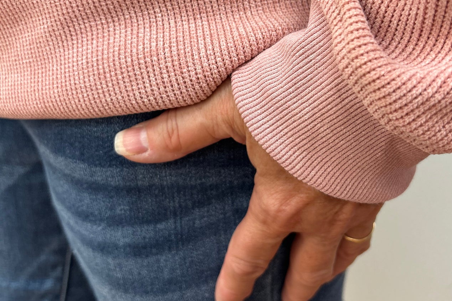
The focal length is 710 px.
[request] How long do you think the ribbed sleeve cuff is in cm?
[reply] Around 10 cm
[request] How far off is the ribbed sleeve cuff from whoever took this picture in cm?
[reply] Around 35 cm
